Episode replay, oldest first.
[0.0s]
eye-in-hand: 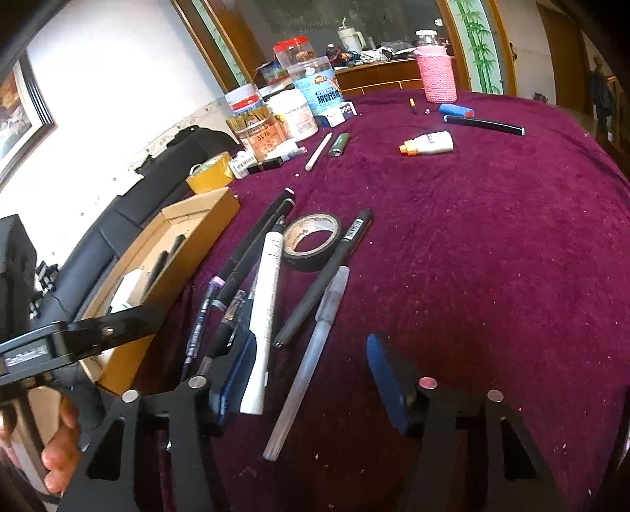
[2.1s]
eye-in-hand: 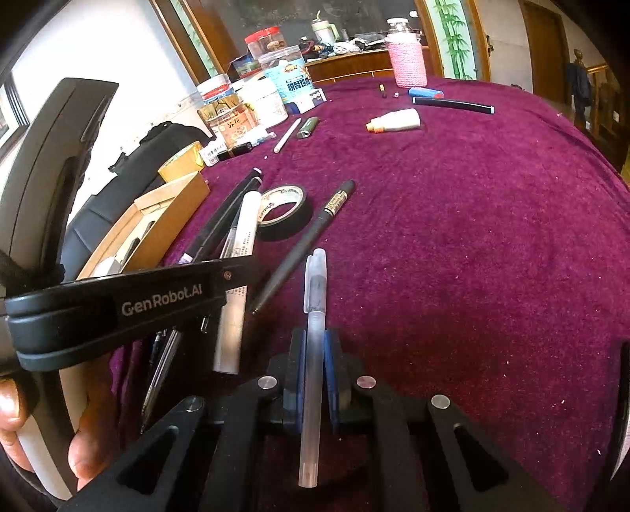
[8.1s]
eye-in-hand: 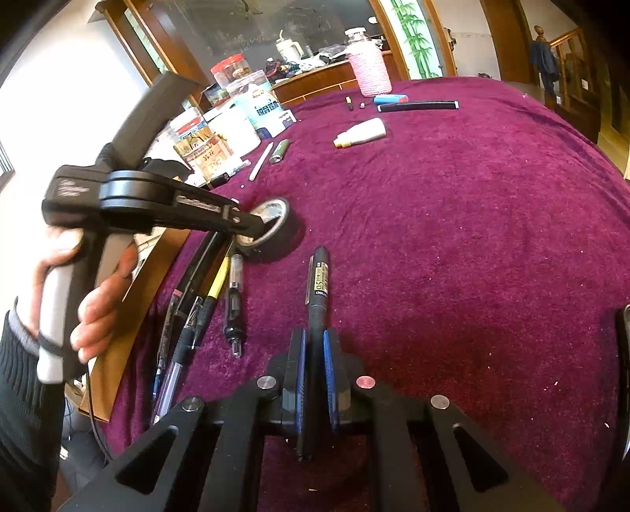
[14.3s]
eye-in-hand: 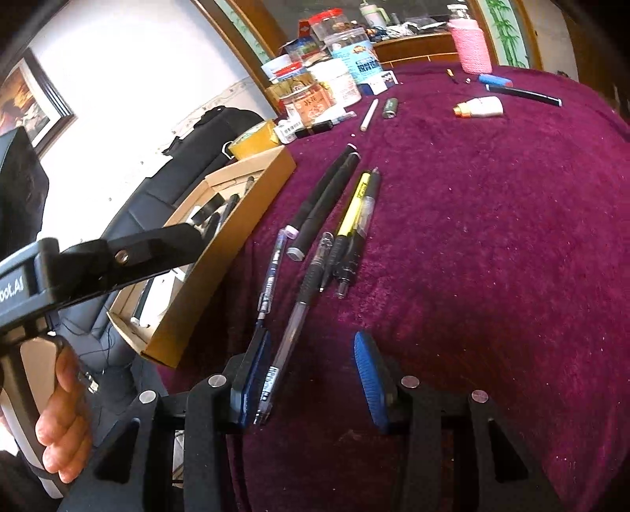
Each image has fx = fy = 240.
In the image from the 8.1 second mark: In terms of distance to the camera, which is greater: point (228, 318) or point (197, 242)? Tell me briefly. Point (197, 242) is deeper.
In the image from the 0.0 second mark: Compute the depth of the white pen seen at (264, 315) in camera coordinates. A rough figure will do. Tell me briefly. The camera is 16 cm from the white pen seen at (264, 315).
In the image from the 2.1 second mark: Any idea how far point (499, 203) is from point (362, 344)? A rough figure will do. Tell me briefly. Close to 16 cm.
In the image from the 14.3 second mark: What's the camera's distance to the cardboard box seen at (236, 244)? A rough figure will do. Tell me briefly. 24 cm or so.
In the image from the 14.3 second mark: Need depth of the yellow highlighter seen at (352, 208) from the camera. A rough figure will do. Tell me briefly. 20 cm or so.
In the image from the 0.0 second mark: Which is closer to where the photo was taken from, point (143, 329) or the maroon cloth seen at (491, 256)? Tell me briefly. Should be point (143, 329).
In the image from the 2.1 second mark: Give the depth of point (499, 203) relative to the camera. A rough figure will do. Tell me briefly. 15 cm or so.
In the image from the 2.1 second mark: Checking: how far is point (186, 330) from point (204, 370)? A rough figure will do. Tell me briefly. Estimated: 4 cm.
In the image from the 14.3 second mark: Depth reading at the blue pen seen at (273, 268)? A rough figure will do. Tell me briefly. I'd say 20 cm.
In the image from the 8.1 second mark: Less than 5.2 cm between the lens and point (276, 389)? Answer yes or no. No
